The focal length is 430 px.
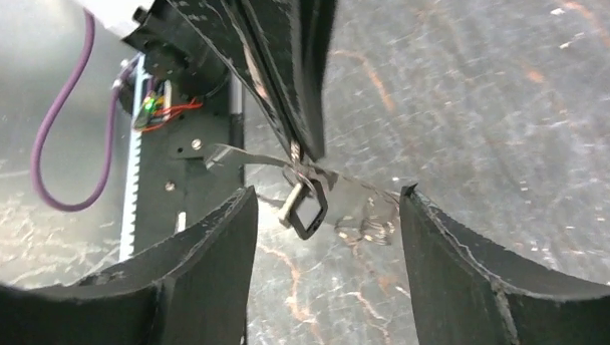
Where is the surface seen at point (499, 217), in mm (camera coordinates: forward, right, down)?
(428, 196, 45)

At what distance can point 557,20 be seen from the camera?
19.06 inches

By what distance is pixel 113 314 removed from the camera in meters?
0.054

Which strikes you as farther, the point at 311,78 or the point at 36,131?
the point at 36,131

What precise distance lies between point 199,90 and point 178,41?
0.099 meters

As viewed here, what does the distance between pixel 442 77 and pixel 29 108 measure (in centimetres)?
48.9

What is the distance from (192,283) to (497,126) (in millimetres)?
444

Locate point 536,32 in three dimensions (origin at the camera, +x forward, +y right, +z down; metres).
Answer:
(0.483, 0.272, -0.164)

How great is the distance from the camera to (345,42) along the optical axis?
510 millimetres

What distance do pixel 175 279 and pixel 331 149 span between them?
0.402m

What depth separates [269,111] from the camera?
16.8 cm

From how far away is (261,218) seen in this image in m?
0.459

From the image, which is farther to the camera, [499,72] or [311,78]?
[499,72]

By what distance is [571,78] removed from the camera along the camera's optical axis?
461mm

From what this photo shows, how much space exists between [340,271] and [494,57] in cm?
29.7

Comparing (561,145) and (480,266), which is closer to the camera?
(480,266)

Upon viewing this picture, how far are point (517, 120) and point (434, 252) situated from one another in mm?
417

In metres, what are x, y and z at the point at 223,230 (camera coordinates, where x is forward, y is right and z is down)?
(0.104, -0.019, 0.013)

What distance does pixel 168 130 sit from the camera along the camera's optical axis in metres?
0.495

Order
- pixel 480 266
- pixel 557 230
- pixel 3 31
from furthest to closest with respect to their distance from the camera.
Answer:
pixel 3 31, pixel 557 230, pixel 480 266

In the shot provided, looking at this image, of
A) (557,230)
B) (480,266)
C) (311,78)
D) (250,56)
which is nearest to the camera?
(480,266)

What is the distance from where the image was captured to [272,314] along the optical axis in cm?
43.0

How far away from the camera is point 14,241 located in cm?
48.3
